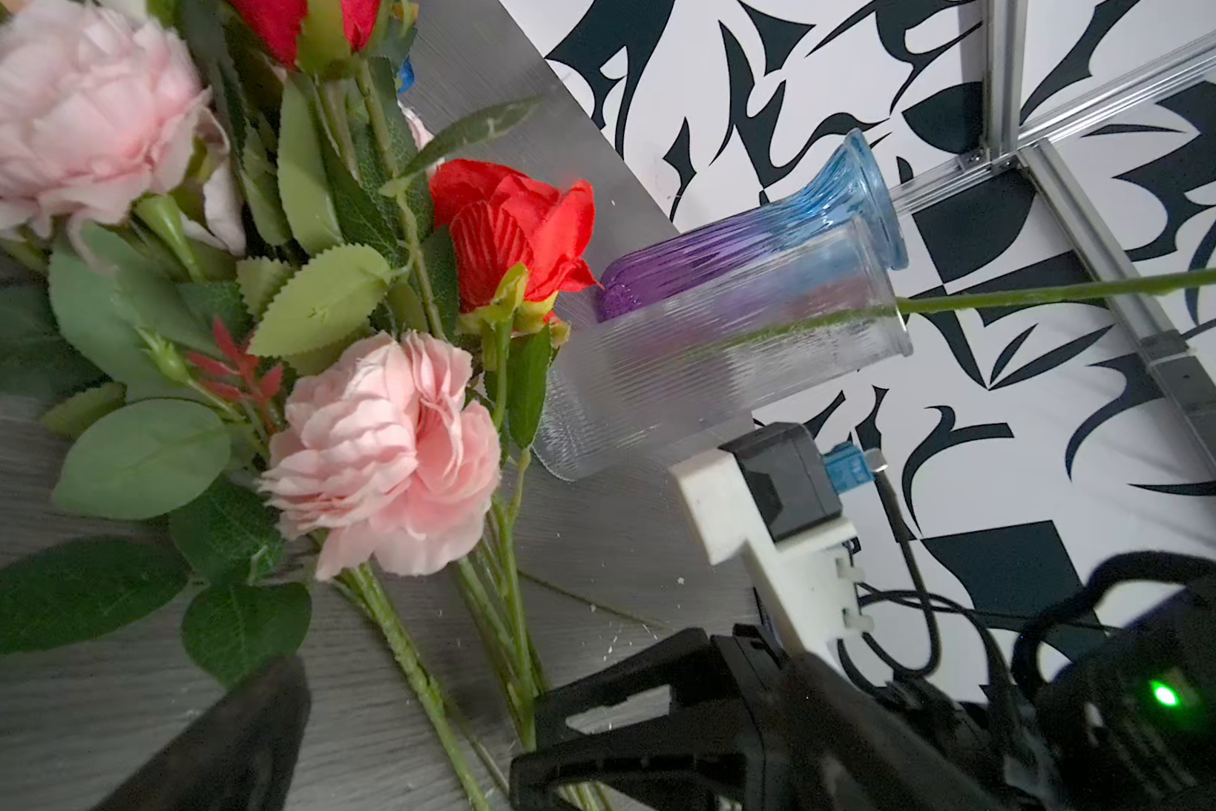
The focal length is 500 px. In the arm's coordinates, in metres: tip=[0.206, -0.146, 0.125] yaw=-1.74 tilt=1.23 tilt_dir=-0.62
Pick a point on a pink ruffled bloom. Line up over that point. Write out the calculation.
Pink ruffled bloom: pixel (382, 470)
Spot straight below the gripper: (246, 707)
Gap right in the picture ≈ -0.014 m (measured in the arm's xy plane; from this camera angle, the point appears right of the landing spot)
Gap up in the picture ≈ 0.049 m
Picture right, in the arm's axes = (cos(yaw), sin(yaw)) = (cos(-1.74), sin(-1.74)) = (-0.168, -0.986)
Picture up, in the arm's axes = (-sin(yaw), cos(yaw)) = (0.986, -0.168)
Move = gap right × picture right + gap up × picture up = -0.014 × (-0.168, -0.986) + 0.049 × (0.986, -0.168) = (0.051, 0.006) m
Goal = tip + move = (0.206, -0.146) + (0.051, 0.006) = (0.257, -0.140) m
Length of the move = √(0.051² + 0.006²) = 0.051 m
Lined up before moving (within 0.02 m)? 0.051 ≥ 0.02, so no
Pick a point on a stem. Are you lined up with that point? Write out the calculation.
Stem: pixel (407, 214)
Spot straight below the gripper: (246, 707)
Gap right in the picture ≈ -0.014 m (measured in the arm's xy plane; from this camera angle, the point appears right of the landing spot)
Gap up in the picture ≈ 0.150 m
Picture right, in the arm's axes = (cos(yaw), sin(yaw)) = (cos(-1.74), sin(-1.74)) = (-0.168, -0.986)
Picture up, in the arm's axes = (-sin(yaw), cos(yaw)) = (0.986, -0.168)
Move = gap right × picture right + gap up × picture up = -0.014 × (-0.168, -0.986) + 0.150 × (0.986, -0.168) = (0.150, -0.011) m
Goal = tip + move = (0.206, -0.146) + (0.150, -0.011) = (0.356, -0.157) m
Length of the move = √(0.150² + (-0.011)²) = 0.150 m
Lined up (within 0.02 m)? 0.150 ≥ 0.02, so no
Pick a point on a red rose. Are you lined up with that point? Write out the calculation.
Red rose: pixel (511, 217)
Spot straight below the gripper: (246, 707)
Gap right in the picture ≈ 0.008 m
Gap up in the picture ≈ 0.143 m
Picture right, in the arm's axes = (cos(yaw), sin(yaw)) = (cos(-1.74), sin(-1.74)) = (-0.168, -0.986)
Picture up, in the arm's axes = (-sin(yaw), cos(yaw)) = (0.986, -0.168)
Move = gap right × picture right + gap up × picture up = 0.008 × (-0.168, -0.986) + 0.143 × (0.986, -0.168) = (0.140, -0.032) m
Goal = tip + move = (0.206, -0.146) + (0.140, -0.032) = (0.346, -0.178) m
Length of the move = √(0.140² + (-0.032)²) = 0.144 m
Lined up (within 0.02 m)? 0.144 ≥ 0.02, so no
